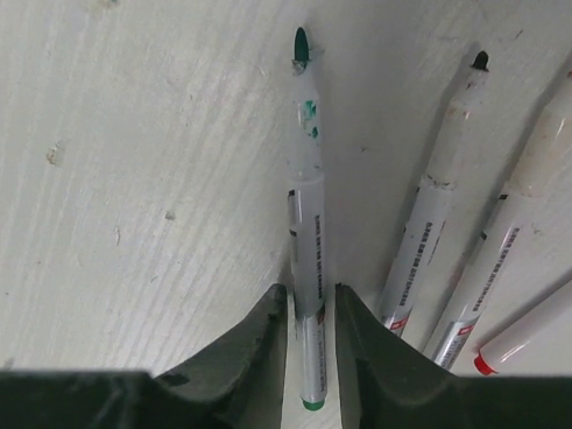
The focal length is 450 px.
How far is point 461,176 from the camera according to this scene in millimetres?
118

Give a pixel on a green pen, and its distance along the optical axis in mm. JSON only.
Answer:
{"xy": [305, 155], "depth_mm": 121}

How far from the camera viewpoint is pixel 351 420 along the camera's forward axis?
91 mm

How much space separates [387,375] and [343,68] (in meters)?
0.071

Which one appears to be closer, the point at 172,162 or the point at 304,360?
the point at 172,162

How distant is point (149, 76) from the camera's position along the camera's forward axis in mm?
118

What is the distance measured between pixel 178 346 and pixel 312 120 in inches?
4.15

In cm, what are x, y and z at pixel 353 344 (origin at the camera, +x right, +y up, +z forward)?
(1.4, -2.7, 9.2)

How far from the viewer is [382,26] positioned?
10.3 centimetres

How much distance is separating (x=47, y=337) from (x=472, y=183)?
0.166 meters

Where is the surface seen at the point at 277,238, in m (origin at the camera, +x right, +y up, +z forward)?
(-0.002, -0.007, 0.139)

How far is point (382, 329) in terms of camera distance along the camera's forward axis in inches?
3.93

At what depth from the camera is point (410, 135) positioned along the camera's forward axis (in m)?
0.116

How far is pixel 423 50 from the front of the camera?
0.104 meters

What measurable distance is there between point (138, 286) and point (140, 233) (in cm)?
2.3

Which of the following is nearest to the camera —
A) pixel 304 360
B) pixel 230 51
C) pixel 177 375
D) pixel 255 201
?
pixel 177 375

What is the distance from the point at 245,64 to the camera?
11.2cm

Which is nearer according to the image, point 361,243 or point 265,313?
point 265,313
